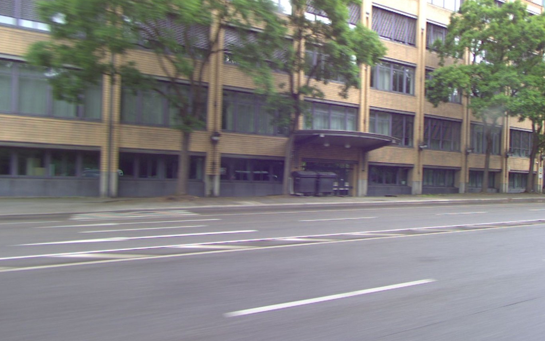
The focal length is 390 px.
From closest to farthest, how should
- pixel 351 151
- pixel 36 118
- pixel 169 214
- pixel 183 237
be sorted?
pixel 183 237 → pixel 169 214 → pixel 36 118 → pixel 351 151

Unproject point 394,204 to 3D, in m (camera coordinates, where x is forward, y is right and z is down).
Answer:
(18.44, 5.92, 1.56)

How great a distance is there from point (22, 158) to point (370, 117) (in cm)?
2436

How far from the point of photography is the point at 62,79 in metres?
17.7

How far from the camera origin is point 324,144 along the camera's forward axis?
94.9 feet

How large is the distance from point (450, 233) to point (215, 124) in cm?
1863

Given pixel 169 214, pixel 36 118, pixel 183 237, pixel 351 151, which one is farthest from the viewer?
pixel 351 151

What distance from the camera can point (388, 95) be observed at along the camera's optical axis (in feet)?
103

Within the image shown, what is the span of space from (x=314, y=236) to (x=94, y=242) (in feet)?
14.3

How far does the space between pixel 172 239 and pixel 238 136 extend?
1828cm

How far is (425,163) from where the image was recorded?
33.2 meters

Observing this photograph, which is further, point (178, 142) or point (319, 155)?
point (319, 155)

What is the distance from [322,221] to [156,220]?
15.8 feet

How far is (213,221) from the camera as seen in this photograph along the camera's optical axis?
36.6ft

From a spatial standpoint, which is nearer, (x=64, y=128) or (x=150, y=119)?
(x=64, y=128)

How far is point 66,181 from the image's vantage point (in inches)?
887

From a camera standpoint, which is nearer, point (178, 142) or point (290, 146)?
point (178, 142)

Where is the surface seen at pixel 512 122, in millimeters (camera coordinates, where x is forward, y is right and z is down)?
(38126, 24647, -4760)

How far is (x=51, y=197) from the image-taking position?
2116 centimetres

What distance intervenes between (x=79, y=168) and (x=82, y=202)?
608 centimetres

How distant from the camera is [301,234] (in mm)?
8632

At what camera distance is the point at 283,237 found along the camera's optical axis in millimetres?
8344

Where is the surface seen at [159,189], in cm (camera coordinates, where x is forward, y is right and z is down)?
(2449, -677, 113)
